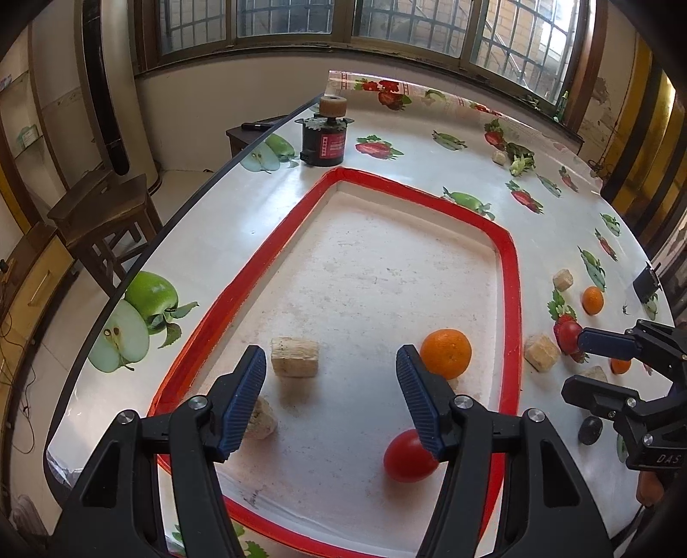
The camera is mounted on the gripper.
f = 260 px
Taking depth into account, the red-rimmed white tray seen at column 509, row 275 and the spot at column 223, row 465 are 28 centimeters apart.
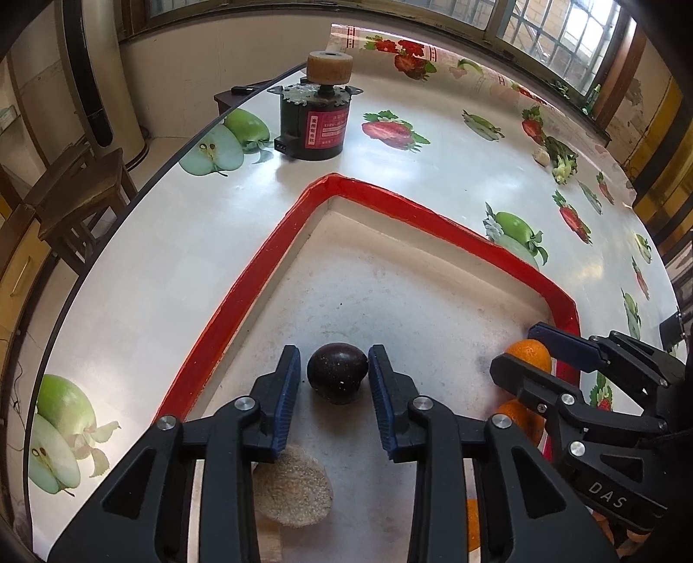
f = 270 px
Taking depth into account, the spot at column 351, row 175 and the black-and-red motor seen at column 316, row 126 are 5 centimeters apart.
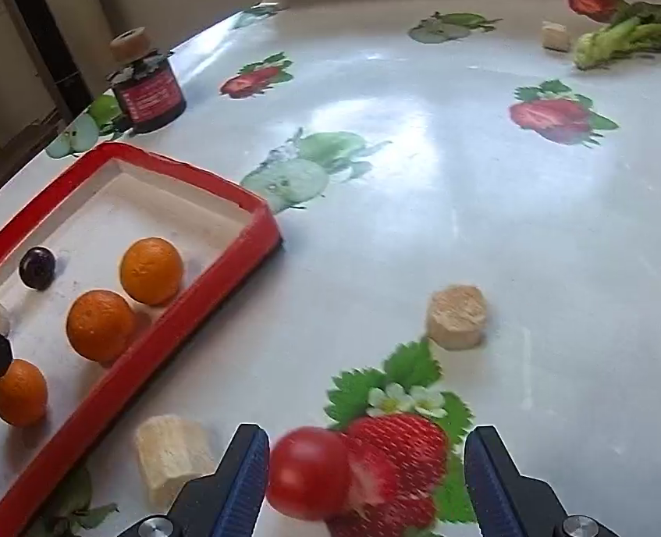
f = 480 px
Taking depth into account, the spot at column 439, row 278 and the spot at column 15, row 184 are 39 centimeters apart.
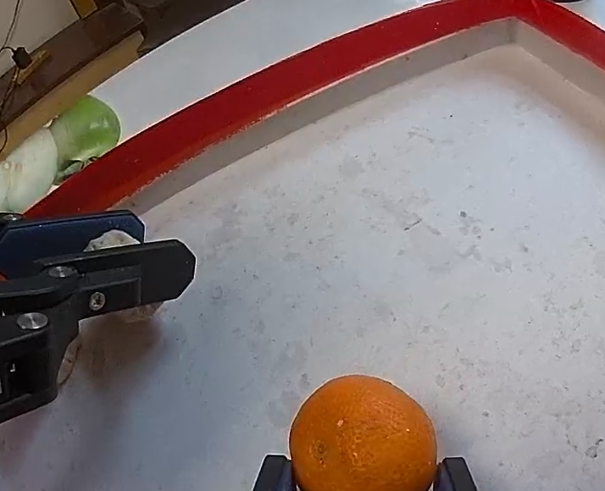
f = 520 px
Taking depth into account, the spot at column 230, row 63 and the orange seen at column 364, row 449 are 22 centimeters apart.
